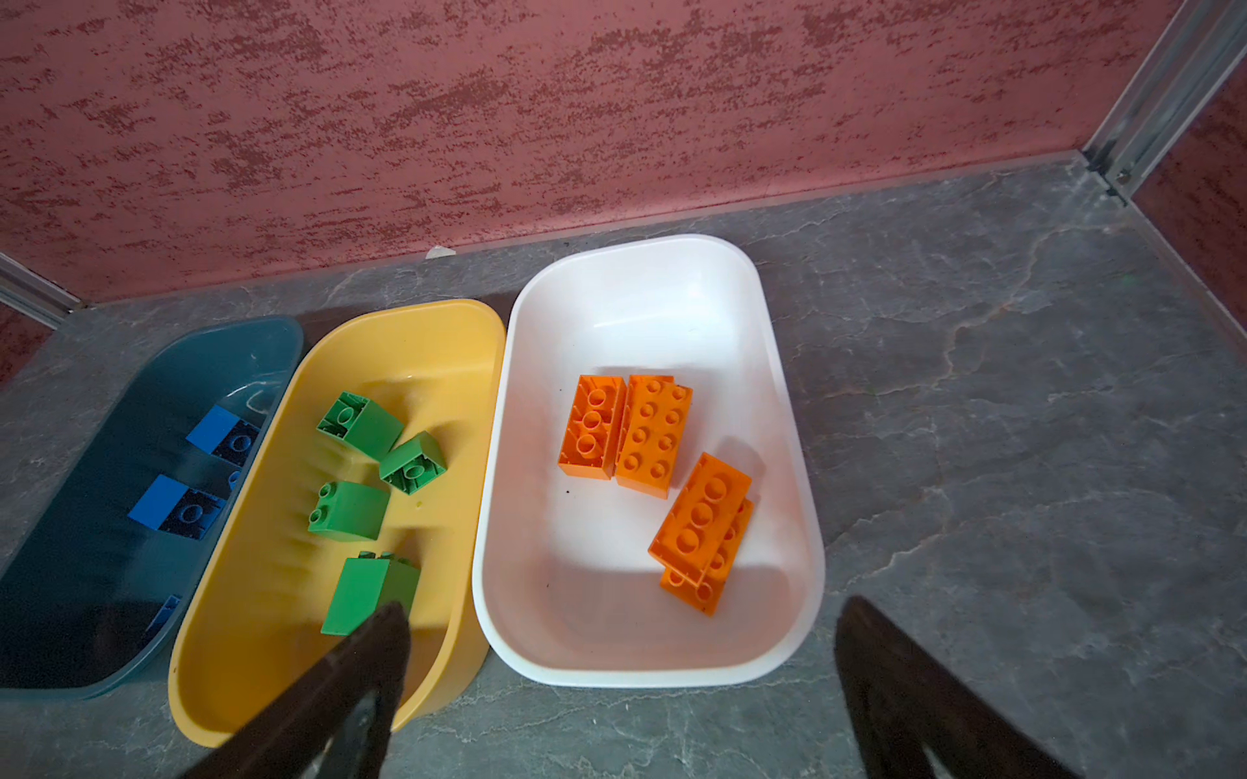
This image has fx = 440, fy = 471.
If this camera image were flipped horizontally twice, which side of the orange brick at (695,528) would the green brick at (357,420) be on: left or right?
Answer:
left
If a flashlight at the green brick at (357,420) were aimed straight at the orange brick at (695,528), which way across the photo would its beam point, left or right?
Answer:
right
